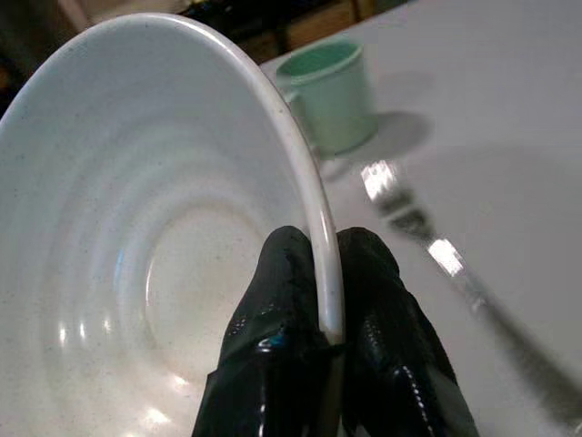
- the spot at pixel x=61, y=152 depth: 5.9 inches.
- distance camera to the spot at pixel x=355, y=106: 12.6 inches.
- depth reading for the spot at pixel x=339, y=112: 12.4 inches.
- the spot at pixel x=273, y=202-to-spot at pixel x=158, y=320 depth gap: 1.6 inches.
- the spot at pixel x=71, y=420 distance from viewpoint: 5.6 inches.
